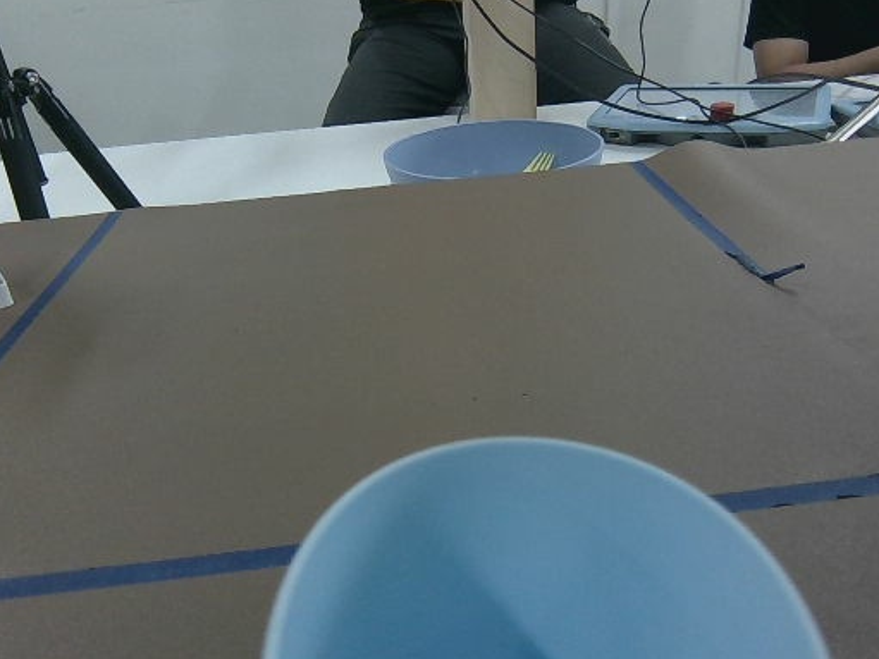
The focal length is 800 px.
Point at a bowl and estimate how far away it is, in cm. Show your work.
Pixel: (479, 148)
Endpoints: (384, 159), (599, 136)
Apparent size = sqrt((599 - 384)^2 + (159 - 136)^2) = 216 px
Actual size ≈ 19.7 cm
Depth = focal length * actual size / apparent size = 800 * 19.7 / 216 = 73.0 cm
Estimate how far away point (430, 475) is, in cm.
17.2
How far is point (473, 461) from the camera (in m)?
0.174
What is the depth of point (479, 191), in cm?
59.0
